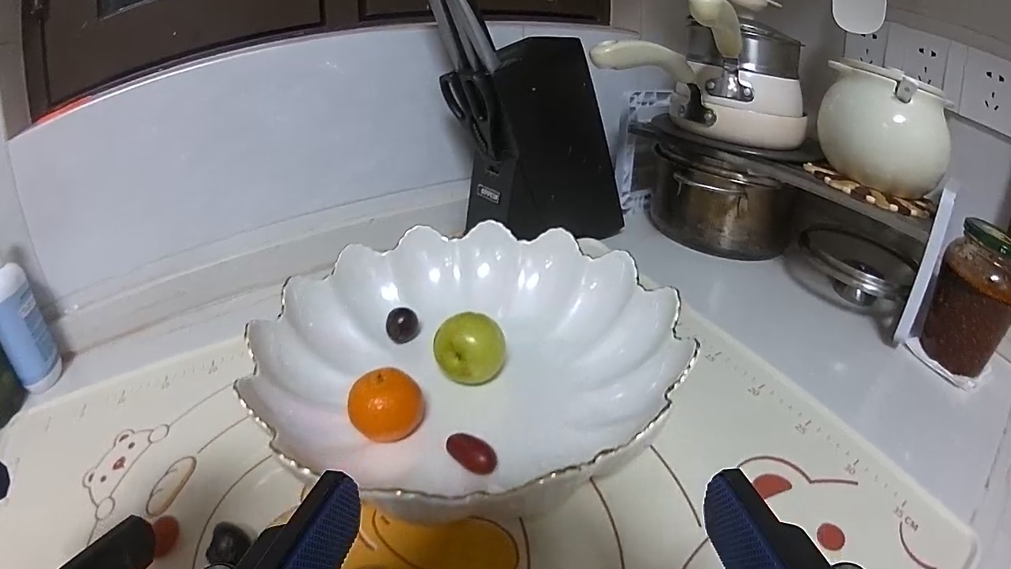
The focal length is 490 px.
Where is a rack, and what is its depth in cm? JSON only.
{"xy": [861, 201], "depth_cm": 37.1}
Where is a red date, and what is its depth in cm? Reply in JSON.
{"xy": [470, 453], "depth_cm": 26.9}
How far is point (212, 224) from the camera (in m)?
0.42
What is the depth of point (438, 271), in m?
0.41
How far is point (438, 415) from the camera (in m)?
0.31
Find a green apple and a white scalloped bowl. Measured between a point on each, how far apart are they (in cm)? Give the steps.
Green apple: at (468, 348), depth ≈ 31.4 cm
White scalloped bowl: at (588, 301), depth ≈ 38.3 cm
Difference across the image ≈ 9.3 cm
Depth difference = 38.3 − 31.4 = 6.9 cm
Straight-line distance = √(difference across the image² + depth difference²) = √(9.3² + 6.9²) = 11.6 cm
